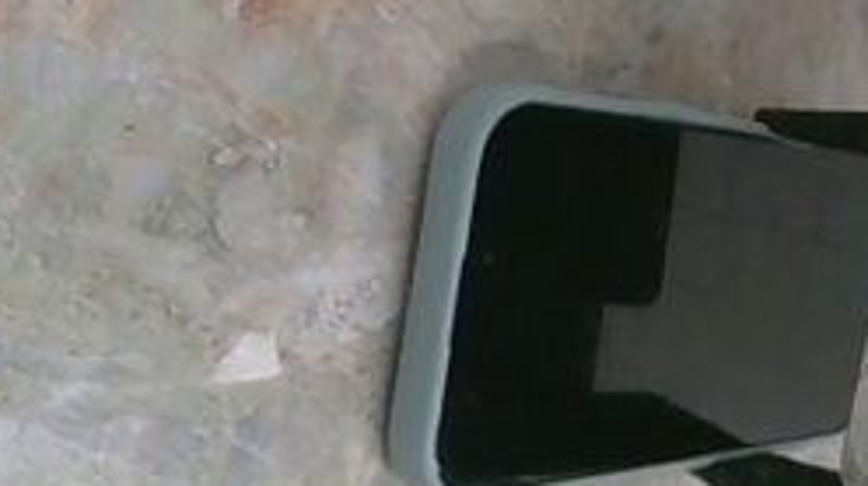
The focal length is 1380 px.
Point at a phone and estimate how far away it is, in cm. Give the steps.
Position in the image: (642, 277)
Opposite edges: (615, 473), (676, 111)
Size in pixels = √((676 - 615)² + (473 - 111)²) = 367 px
Actual size ≈ 7.2 cm
Distance = focal length · actual size / size in pixels = 1380 · 7.2 / 367 = 27.1 cm
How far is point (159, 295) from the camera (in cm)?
19.9
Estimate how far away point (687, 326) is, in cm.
28.1
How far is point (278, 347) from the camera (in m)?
0.216
